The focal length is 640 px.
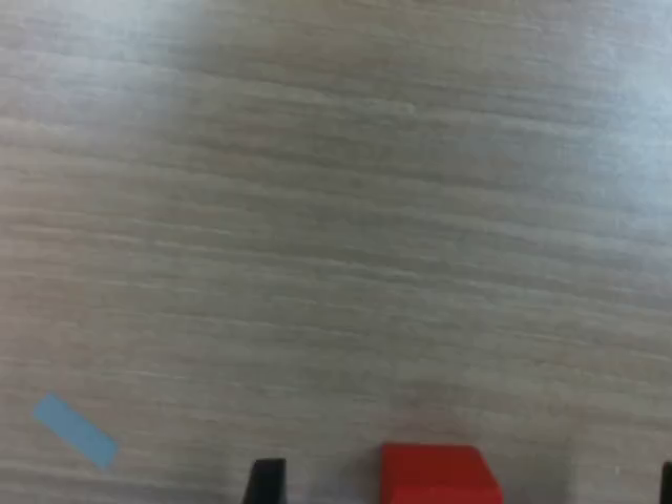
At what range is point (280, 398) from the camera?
16.6cm

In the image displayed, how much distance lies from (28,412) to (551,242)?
140 millimetres

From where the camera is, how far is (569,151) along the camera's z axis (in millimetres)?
164

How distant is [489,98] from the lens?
0.162 meters

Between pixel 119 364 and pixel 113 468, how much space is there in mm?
27

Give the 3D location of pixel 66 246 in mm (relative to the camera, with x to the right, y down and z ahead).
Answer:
(-67, -2, 161)

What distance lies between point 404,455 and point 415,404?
0.52 inches

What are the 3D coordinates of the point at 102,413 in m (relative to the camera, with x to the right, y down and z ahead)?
(-0.059, 0.041, 0.165)

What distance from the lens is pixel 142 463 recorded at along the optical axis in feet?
0.546

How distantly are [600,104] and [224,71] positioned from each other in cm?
9.4

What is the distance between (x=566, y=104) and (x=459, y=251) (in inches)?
1.79

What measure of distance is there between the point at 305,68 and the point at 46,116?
0.064m

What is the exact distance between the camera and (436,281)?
0.166 m

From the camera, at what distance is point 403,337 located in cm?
16.6

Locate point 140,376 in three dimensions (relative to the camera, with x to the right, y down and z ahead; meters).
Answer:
(-0.050, 0.031, 0.164)

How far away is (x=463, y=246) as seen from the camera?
0.165 m

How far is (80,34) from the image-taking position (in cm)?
15.6

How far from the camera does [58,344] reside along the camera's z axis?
163 millimetres
